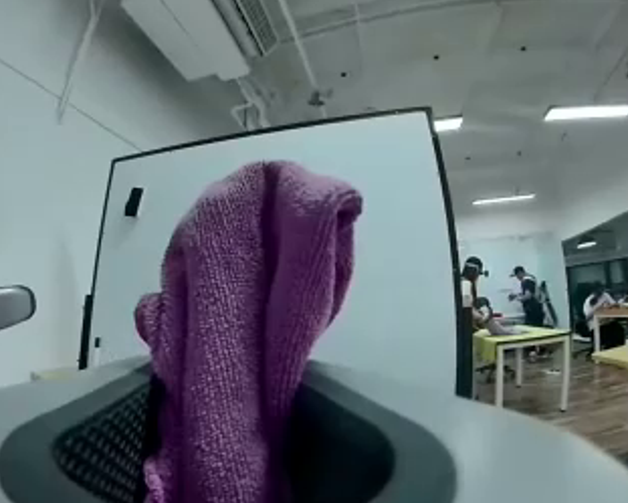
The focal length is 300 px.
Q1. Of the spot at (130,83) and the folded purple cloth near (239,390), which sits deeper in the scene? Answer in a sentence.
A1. Of the spot at (130,83) and the folded purple cloth near (239,390), the one with the larger depth is the spot at (130,83).

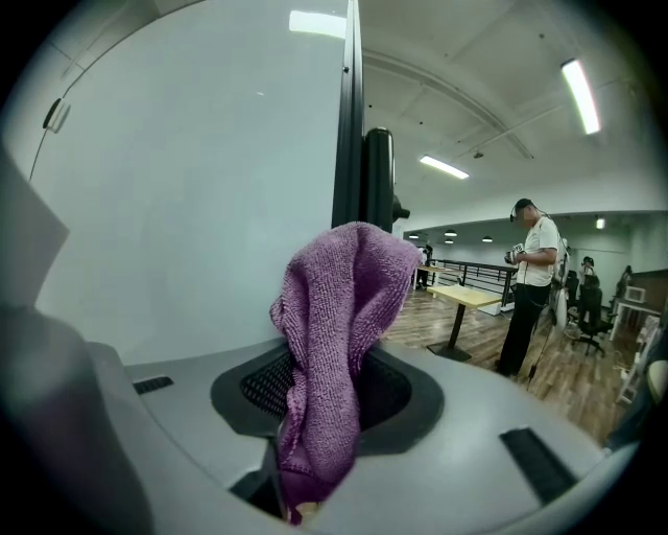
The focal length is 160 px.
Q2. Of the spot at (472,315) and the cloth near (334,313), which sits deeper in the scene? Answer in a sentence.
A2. Of the spot at (472,315) and the cloth near (334,313), the one with the larger depth is the spot at (472,315).

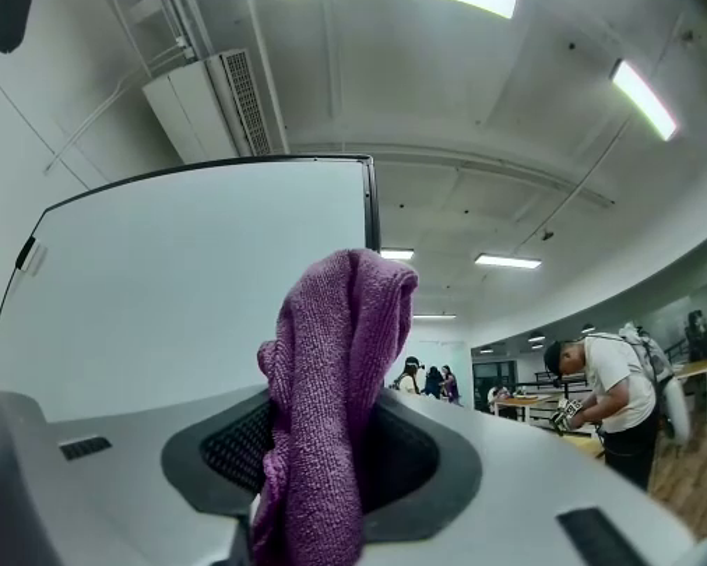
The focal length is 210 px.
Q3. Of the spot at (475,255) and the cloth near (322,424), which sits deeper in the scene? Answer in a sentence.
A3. Of the spot at (475,255) and the cloth near (322,424), the one with the larger depth is the spot at (475,255).

